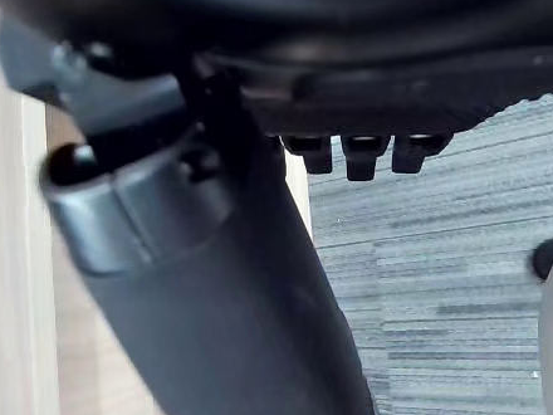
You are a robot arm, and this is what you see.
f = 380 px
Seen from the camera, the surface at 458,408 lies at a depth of 53.1 cm.
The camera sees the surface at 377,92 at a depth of 5.4 cm.
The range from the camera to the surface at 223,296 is 5.7 cm.
